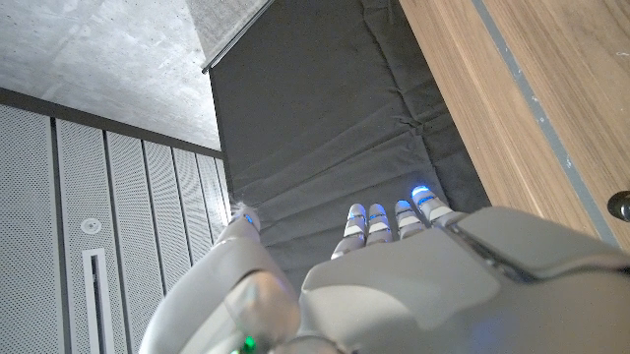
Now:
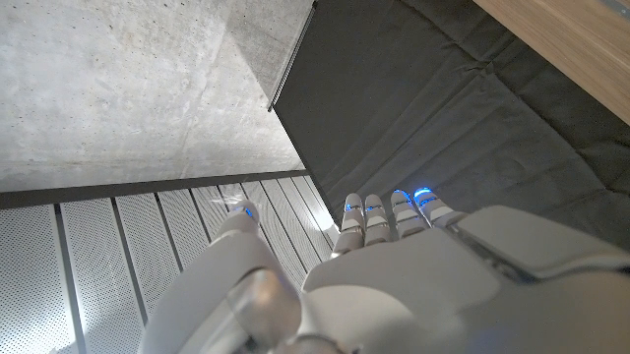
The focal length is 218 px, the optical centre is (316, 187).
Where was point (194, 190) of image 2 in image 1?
[60, 122]
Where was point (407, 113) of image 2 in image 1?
[338, 139]
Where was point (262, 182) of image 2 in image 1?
[174, 149]
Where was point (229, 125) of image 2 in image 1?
[142, 63]
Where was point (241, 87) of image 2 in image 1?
[171, 24]
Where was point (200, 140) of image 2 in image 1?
[88, 61]
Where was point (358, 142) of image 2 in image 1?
[285, 148]
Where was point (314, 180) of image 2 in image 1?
[227, 171]
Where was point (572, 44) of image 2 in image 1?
[487, 137]
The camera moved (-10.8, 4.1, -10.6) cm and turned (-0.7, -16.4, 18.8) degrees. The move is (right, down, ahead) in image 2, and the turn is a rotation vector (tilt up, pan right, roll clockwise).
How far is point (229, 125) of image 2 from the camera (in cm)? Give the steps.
Same point in image 1: (142, 63)
Lens distortion: small, but non-square pixels can throw off triangulation
Depth ≈ 139.4 cm
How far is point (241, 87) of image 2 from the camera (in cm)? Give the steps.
Same point in image 1: (171, 24)
Lens distortion: small, but non-square pixels can throw off triangulation
Depth ≈ 122.3 cm
